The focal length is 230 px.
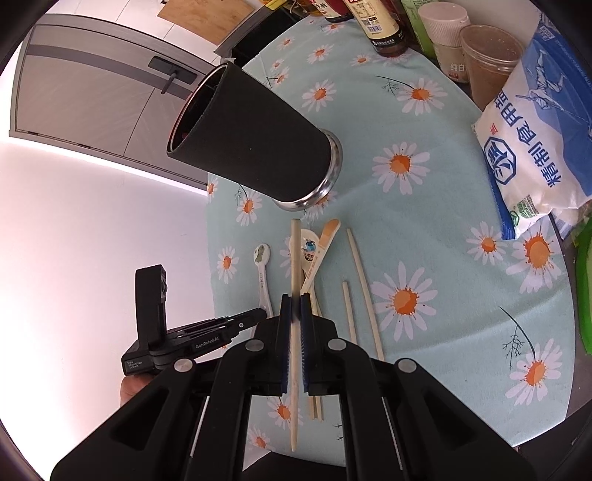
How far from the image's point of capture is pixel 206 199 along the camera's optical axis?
1.776 meters

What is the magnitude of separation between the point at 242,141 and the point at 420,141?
172 mm

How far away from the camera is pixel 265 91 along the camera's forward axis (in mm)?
168

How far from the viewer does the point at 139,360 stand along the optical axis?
0.161 m

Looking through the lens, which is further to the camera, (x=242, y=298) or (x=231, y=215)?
(x=231, y=215)

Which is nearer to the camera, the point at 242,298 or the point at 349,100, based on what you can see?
the point at 349,100

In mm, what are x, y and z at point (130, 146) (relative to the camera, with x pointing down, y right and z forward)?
(-652, -1069, 1098)

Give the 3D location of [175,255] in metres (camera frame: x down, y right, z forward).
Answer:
(0.063, -0.805, 1.398)

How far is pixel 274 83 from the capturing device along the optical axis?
37.8 cm

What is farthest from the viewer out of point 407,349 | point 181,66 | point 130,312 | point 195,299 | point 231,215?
point 195,299

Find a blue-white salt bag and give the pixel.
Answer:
(536, 147)

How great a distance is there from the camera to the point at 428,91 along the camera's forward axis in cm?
17.9

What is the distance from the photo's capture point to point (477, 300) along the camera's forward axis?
0.137 metres

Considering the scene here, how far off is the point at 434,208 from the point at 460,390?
0.166 metres

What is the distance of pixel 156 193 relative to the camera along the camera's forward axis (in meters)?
1.405

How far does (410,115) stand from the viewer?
0.195 meters

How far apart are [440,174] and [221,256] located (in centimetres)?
34.3

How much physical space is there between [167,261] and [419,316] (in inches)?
59.02
